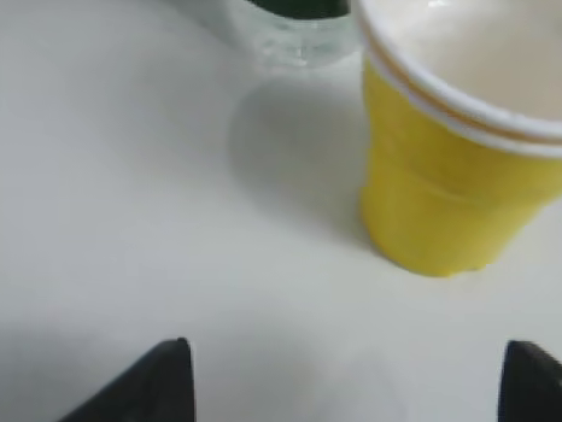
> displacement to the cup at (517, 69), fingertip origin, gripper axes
Right 4.2 centimetres, then up 5.9 centimetres, then forward 4.9 centimetres
